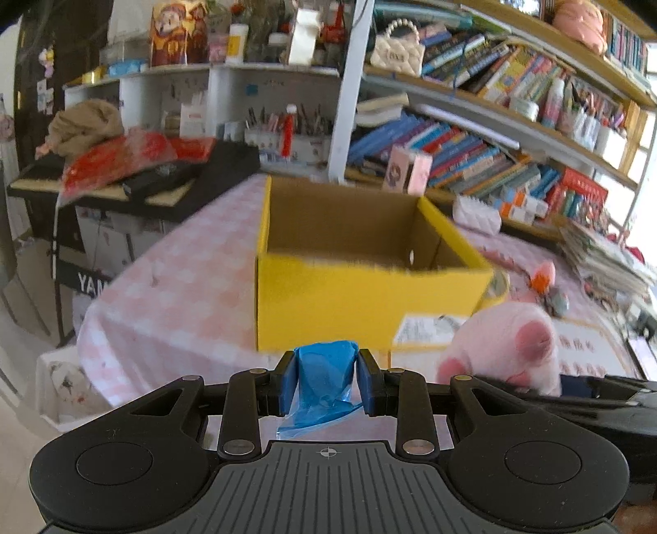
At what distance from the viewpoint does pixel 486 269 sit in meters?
0.302

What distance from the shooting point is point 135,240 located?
41.08 inches

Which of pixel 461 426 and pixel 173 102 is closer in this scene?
pixel 461 426

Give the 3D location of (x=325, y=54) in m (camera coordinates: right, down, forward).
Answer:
(-0.012, -0.619, 0.663)

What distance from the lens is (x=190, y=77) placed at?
896mm

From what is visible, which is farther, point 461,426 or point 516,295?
point 516,295

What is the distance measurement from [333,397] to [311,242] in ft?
1.215

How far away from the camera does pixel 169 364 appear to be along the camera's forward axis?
31.8 centimetres

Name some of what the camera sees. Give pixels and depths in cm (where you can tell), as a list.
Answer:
- open yellow cardboard box [361, 304]: 29.1 cm
- pig [509, 349]
- crumpled blue plastic bag [325, 386]: 13.2 cm

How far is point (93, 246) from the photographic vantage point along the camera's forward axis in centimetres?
109.8

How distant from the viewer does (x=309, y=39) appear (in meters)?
0.531

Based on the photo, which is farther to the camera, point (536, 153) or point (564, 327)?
point (536, 153)

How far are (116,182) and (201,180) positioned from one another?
23.1 centimetres

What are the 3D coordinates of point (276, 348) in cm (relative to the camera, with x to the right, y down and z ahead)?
(-5.6, 6.7, 31.0)

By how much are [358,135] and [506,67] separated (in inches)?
18.84

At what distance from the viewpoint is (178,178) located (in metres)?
0.582

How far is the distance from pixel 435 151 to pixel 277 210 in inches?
21.50

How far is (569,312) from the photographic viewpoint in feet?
1.581
